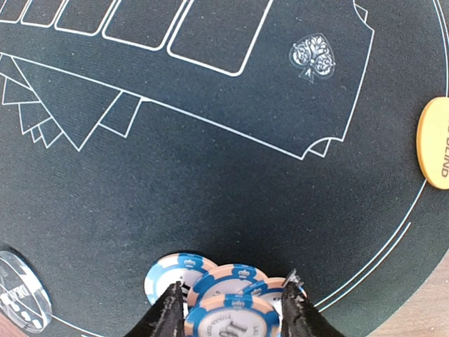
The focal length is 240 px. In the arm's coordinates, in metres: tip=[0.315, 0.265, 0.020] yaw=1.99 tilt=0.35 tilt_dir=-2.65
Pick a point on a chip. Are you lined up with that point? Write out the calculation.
Chip: pixel (228, 315)
Where the gripper would land: (231, 294)
Error right in the image ≈ -0.001 m
Error up in the image ≈ 0.005 m, after correcting for the viewing angle (in raw pixels, the point is below the landing spot)
Image right, in the arm's axes = (cos(yaw), sin(yaw)) = (cos(1.99), sin(1.99)) = (-0.407, 0.913)
Image up, in the arm's axes = (-sin(yaw), cos(yaw)) = (-0.913, -0.407)
Move = error right × image right + error up × image up = -0.001 × (-0.407, 0.913) + 0.005 × (-0.913, -0.407) = (-0.004, -0.003) m
Goal = tip + move = (0.315, 0.265) + (-0.004, -0.003) = (0.311, 0.262) m
Length of the move = √((-0.004)² + (-0.003)²) = 0.005 m
Lined up (within 0.02 m)? 0.005 < 0.02, so yes
